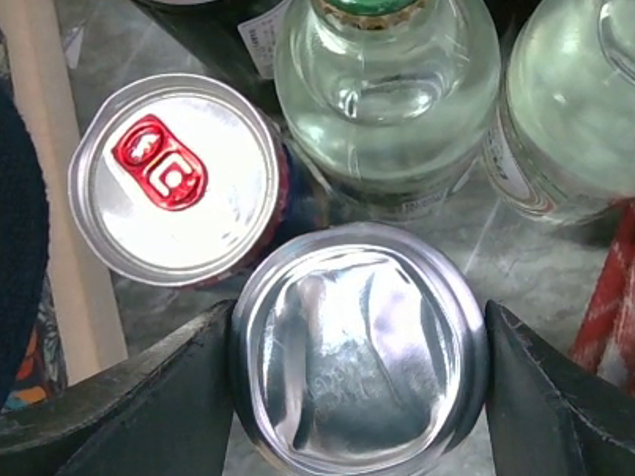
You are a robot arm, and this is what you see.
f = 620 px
Looking through the camera, pixel <107, 276> is about 29 cm away.
Along the camera's viewing axis, pixel <594, 133> is 15 cm out.
From the viewpoint, pixel <453, 62> is farther than pixel <270, 418> by approximately 3 cm.
Depth comparison of pixel <375, 257> and pixel <169, 199>: the farther is pixel <169, 199>.
Pixel <202, 330> lies at roughly 13 cm from the camera.
